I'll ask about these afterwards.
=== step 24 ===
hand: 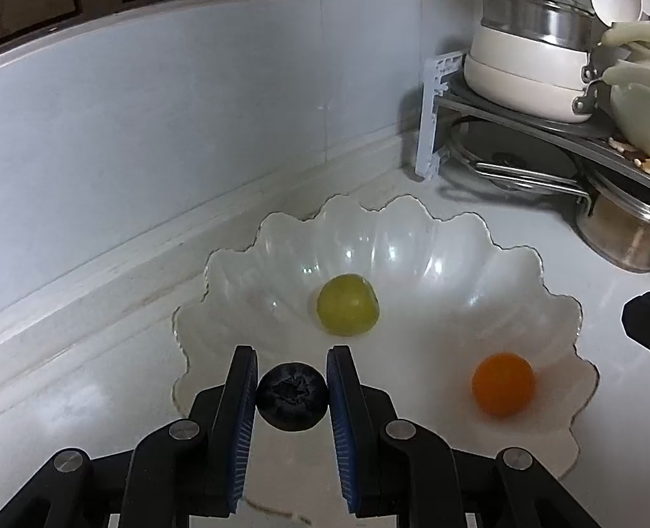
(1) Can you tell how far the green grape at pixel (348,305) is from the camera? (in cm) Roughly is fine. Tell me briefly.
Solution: The camera is 28 cm from the green grape at pixel (348,305).
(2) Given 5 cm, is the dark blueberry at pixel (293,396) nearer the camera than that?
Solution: Nope.
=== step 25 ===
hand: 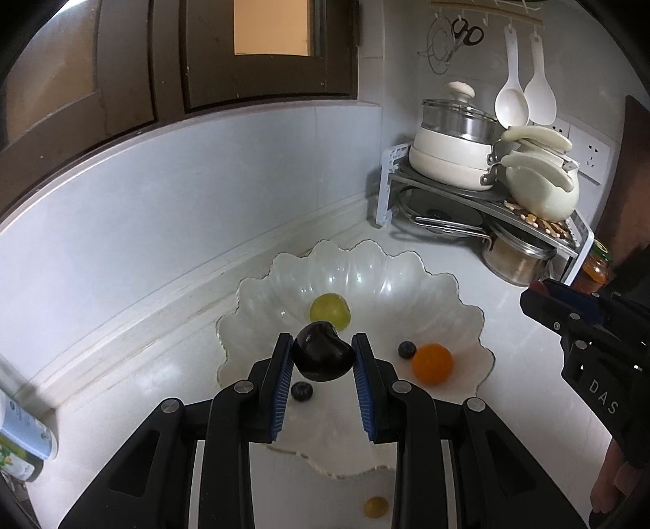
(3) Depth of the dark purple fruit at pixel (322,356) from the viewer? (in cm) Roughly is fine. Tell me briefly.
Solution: About 10 cm from the camera.
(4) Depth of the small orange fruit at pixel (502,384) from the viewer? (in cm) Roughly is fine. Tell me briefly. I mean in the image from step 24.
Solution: Its depth is about 23 cm.
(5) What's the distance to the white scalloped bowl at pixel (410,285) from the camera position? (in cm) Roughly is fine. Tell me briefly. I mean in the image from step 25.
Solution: Roughly 32 cm from the viewpoint.
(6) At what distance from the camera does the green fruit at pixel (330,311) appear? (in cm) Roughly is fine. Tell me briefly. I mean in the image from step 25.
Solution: About 28 cm from the camera.
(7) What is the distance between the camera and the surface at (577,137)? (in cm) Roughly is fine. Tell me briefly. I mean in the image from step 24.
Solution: Around 34 cm.
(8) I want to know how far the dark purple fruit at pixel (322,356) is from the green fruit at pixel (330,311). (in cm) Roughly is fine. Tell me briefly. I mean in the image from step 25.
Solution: approx 18 cm
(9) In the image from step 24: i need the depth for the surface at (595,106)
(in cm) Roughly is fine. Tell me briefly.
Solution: Its depth is about 34 cm.
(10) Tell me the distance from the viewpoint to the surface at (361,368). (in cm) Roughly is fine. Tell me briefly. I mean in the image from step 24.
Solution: Around 28 cm.
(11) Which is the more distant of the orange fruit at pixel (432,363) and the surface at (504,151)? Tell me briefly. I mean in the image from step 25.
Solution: The more distant is the surface at (504,151).
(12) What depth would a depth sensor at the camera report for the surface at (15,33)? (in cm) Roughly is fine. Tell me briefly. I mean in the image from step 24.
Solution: Roughly 20 cm.
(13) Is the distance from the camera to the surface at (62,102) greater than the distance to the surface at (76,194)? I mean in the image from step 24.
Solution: Nope.
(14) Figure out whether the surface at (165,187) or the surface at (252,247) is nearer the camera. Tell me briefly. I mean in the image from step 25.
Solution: Going with the surface at (165,187).
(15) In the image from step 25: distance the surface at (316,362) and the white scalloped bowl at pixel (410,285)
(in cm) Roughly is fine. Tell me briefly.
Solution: I'd say 25 cm.
